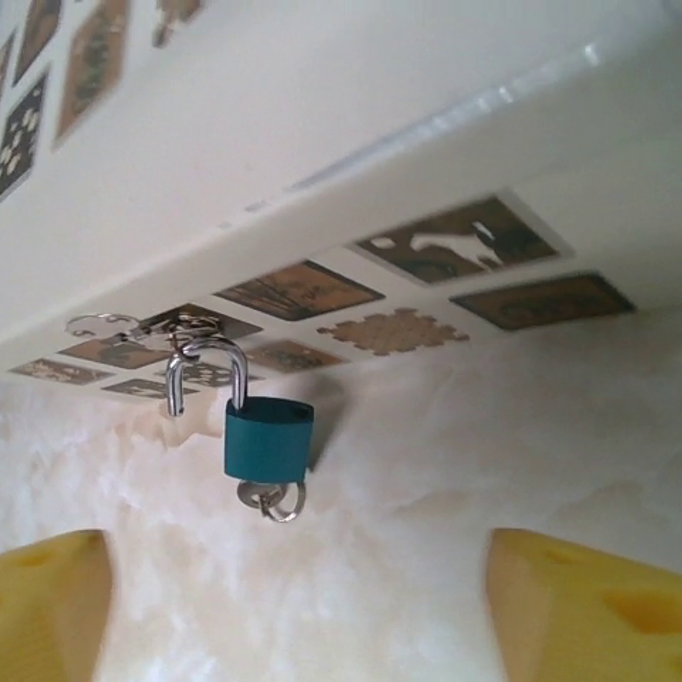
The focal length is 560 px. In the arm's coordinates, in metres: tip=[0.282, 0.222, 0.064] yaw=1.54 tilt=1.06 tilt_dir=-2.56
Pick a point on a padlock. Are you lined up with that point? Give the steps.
Padlock: at (269, 439)
Going straight down, the gripper lands at: (467, 553)
Error right in the image ≈ -0.043 m
Error up in the image ≈ 0.030 m
Image right, in the arm's axes = (cos(yaw), sin(yaw)) = (cos(1.54), sin(1.54)) = (0.031, 1.000)
Image up, in the arm's axes = (-sin(yaw), cos(yaw)) = (-1.000, 0.031)
Move = error right × image right + error up × image up = -0.043 × (0.031, 1.000) + 0.030 × (-1.000, 0.031) = (-0.031, -0.042) m
Goal = tip + move = (0.282, 0.222) + (-0.031, -0.042) = (0.251, 0.180) m
Distance to move = √((-0.031)² + (-0.042)²) = 0.052 m
Lined up (within 0.02 m)? 0.052 ≥ 0.02, so no
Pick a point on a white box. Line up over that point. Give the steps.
White box: at (338, 115)
Going straight down, the gripper lands at: (467, 553)
Error right in the image ≈ 0.034 m, after correcting for the viewing angle (in raw pixels, the point is left of the landing spot)
Error up in the image ≈ 0.053 m
Image right, in the arm's axes = (cos(yaw), sin(yaw)) = (cos(1.54), sin(1.54)) = (0.031, 1.000)
Image up, in the arm's axes = (-sin(yaw), cos(yaw)) = (-1.000, 0.031)
Move = error right × image right + error up × image up = 0.034 × (0.031, 1.000) + 0.053 × (-1.000, 0.031) = (-0.052, 0.036) m
Goal = tip + move = (0.282, 0.222) + (-0.052, 0.036) = (0.230, 0.258) m
Distance to move = √((-0.052)² + 0.036²) = 0.063 m
Lined up before the move (within 0.02 m)? 0.063 ≥ 0.02, so no
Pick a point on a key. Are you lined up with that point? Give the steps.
Key: at (263, 495)
Going straight down, the gripper lands at: (467, 553)
Error right in the image ≈ -0.065 m
Error up in the image ≈ 0.017 m
Image right, in the arm's axes = (cos(yaw), sin(yaw)) = (cos(1.54), sin(1.54)) = (0.031, 1.000)
Image up, in the arm's axes = (-sin(yaw), cos(yaw)) = (-1.000, 0.031)
Move = error right × image right + error up × image up = -0.065 × (0.031, 1.000) + 0.017 × (-1.000, 0.031) = (-0.019, -0.064) m
Goal = tip + move = (0.282, 0.222) + (-0.019, -0.064) = (0.263, 0.158) m
Distance to move = √((-0.019)² + (-0.064)²) = 0.067 m
Lined up (within 0.02 m)? 0.067 ≥ 0.02, so no
